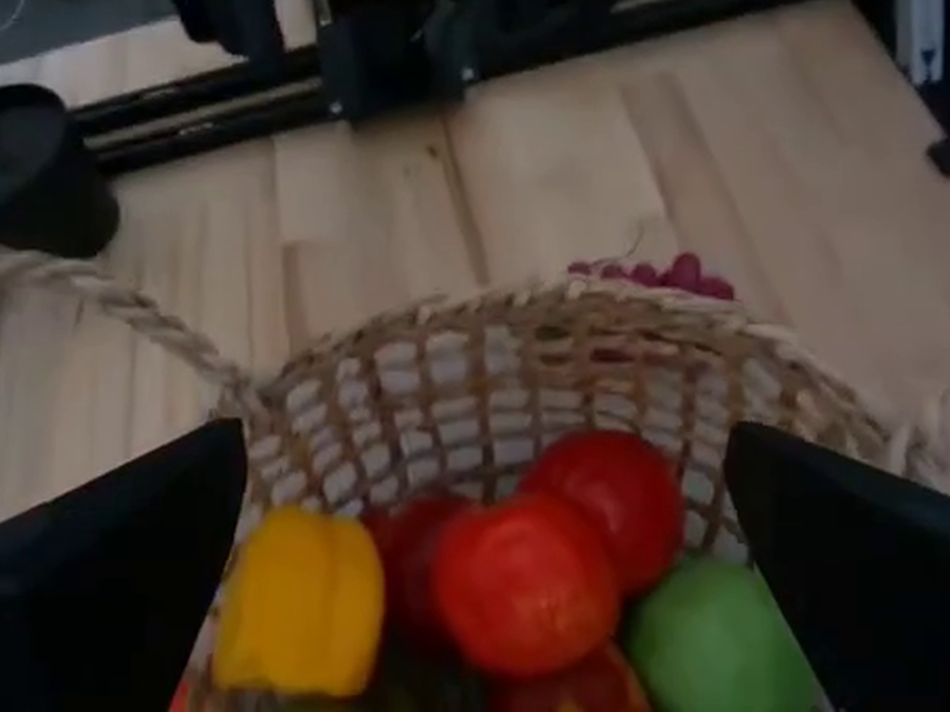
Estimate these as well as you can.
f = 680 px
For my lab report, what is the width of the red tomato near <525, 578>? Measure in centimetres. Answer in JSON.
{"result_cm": 6.8}
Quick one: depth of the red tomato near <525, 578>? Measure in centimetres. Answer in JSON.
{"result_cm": 25.6}
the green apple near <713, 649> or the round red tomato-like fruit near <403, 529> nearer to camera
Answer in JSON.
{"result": "green apple"}
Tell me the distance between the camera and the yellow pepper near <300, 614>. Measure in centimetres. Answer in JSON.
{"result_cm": 26.7}
